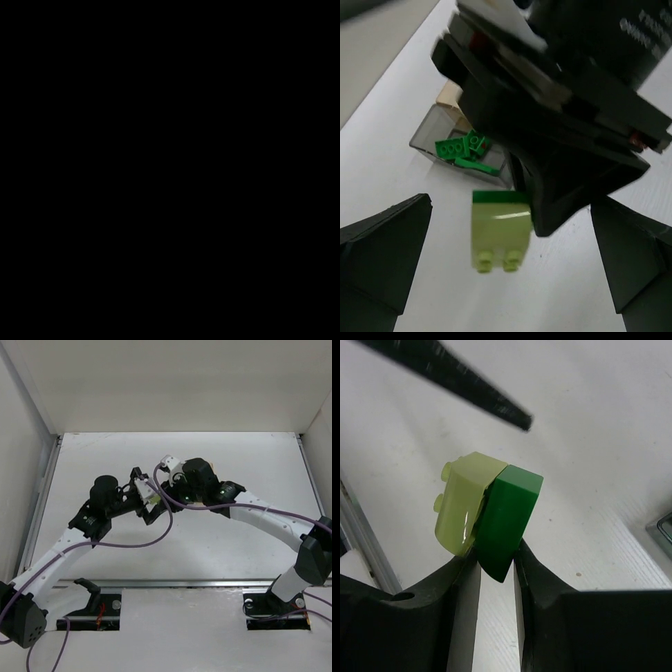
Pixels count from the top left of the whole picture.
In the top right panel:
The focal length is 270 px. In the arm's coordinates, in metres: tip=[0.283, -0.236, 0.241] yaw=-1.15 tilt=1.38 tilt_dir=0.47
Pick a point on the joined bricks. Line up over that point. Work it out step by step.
Joined bricks: pixel (497, 236)
Spot straight below the gripper: (561, 261)
Gap right in the picture ~ -0.007 m
Gap up in the picture ~ -0.019 m, after correcting for the viewing angle (in raw pixels, the point is above the landing spot)
Picture right, in the arm's axes = (cos(yaw), sin(yaw)) = (cos(-1.15), sin(-1.15)) = (0.408, -0.913)
Picture up, in the arm's axes = (-sin(yaw), cos(yaw)) = (0.913, 0.408)
Move = gap right * picture right + gap up * picture up = -0.007 * (0.408, -0.913) + (-0.019) * (0.913, 0.408) = (-0.020, -0.001) m
New position = tip + move = (0.283, -0.236) + (-0.020, -0.001) = (0.263, -0.237) m
Distance to move = sqrt((-0.020)**2 + (-0.001)**2) = 0.02002 m
Lined up before the move (within 0.02 m)? 0.02002 >= 0.02, so no
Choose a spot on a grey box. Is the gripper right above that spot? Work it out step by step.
Grey box: pixel (428, 135)
Spot straight below the gripper: (561, 261)
Gap right in the picture ~ -0.189 m
Gap up in the picture ~ 0.193 m
Picture right, in the arm's axes = (cos(yaw), sin(yaw)) = (cos(-1.15), sin(-1.15)) = (0.408, -0.913)
Picture up, in the arm's axes = (-sin(yaw), cos(yaw)) = (0.913, 0.408)
Move = gap right * picture right + gap up * picture up = -0.189 * (0.408, -0.913) + 0.193 * (0.913, 0.408) = (0.099, 0.251) m
New position = tip + move = (0.283, -0.236) + (0.099, 0.251) = (0.382, 0.015) m
Distance to move = sqrt(0.099**2 + 0.251**2) = 0.270 m
Lined up (within 0.02 m)? 0.270 >= 0.02, so no
